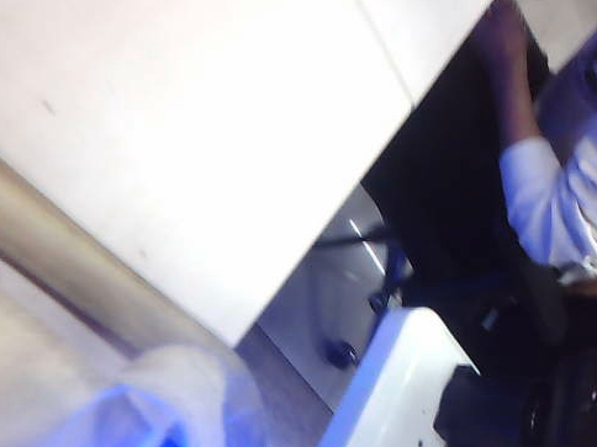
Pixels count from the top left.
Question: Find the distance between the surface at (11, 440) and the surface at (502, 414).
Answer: 279 mm

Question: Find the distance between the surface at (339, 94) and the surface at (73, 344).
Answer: 214 mm

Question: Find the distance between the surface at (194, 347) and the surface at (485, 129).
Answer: 690 mm

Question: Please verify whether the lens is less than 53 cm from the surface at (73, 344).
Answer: yes

